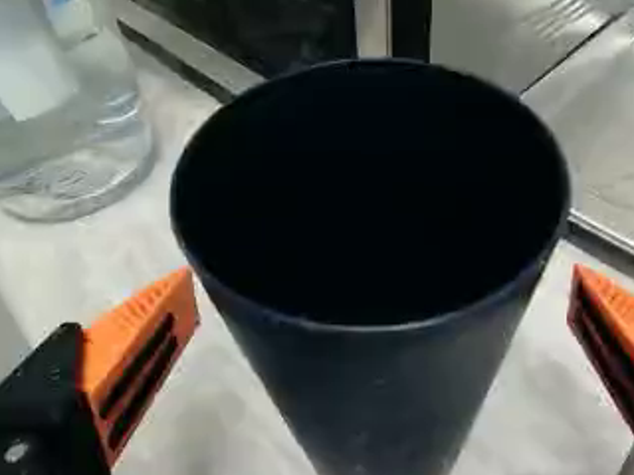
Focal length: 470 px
Of the point at (528, 379) and the point at (107, 111), which sits deeper in the scene? Use a full sentence.
=> Measured from the camera, the farther of the point at (528, 379) and the point at (107, 111) is the point at (107, 111).
Of the point at (553, 392) and the point at (104, 72), which sits deeper in the scene? Use a full sentence.
=> Measured from the camera, the farther of the point at (553, 392) and the point at (104, 72) is the point at (104, 72).
Of the point at (549, 388) and the point at (153, 103), which sits deeper in the scene? Use a full sentence.
=> Measured from the camera, the farther of the point at (549, 388) and the point at (153, 103) is the point at (153, 103).
What's the z-distance of the point at (601, 218) from the camera? Use a full sentence.
=> From the lens, the point at (601, 218) is about 28.8 centimeters away.
Distance between the point at (601, 218) and the point at (153, 103) please
Use a full sentence.
=> A straight line from the point at (601, 218) to the point at (153, 103) would be 37.2 centimeters long.
